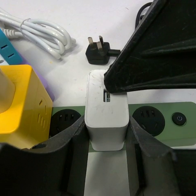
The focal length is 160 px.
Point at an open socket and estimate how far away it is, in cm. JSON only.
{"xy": [149, 118], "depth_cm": 17.6}
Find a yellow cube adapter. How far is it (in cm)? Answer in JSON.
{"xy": [24, 106], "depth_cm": 11.2}
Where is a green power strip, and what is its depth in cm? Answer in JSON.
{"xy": [189, 120], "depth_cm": 17.9}
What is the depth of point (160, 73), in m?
0.103
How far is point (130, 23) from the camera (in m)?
0.322
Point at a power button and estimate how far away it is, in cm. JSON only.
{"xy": [179, 119], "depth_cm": 17.7}
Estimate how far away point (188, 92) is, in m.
0.236
